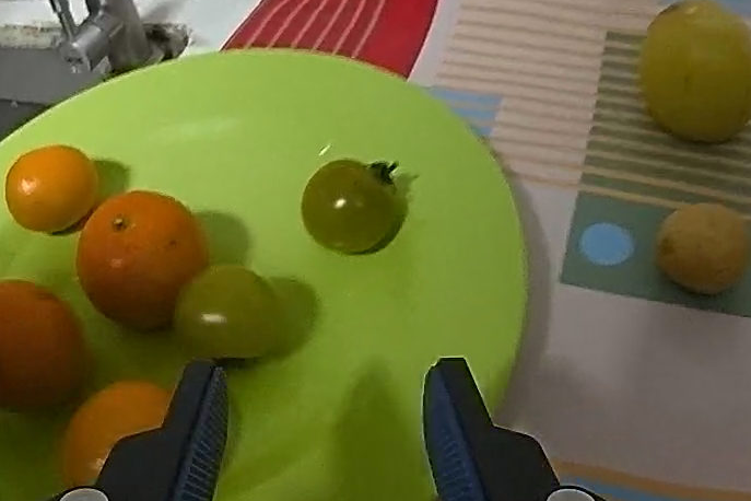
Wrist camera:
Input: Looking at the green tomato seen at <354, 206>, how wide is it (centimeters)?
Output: Measured across, the green tomato seen at <354, 206> comes to 3.0 centimeters.
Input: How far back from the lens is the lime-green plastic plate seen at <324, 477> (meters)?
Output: Relative to the camera, the lime-green plastic plate seen at <324, 477> sits at a depth of 0.151 meters.
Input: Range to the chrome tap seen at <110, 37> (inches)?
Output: The range from the camera to the chrome tap seen at <110, 37> is 12.8 inches.
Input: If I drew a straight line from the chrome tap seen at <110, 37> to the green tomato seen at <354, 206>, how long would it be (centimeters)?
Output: The actual distance between the chrome tap seen at <110, 37> and the green tomato seen at <354, 206> is close to 19.3 centimeters.
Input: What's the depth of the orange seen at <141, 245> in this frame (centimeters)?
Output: The camera sees the orange seen at <141, 245> at a depth of 18.3 centimeters.
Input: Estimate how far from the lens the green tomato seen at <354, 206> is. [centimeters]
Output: Measured from the camera, the green tomato seen at <354, 206> is 19.5 centimeters away.
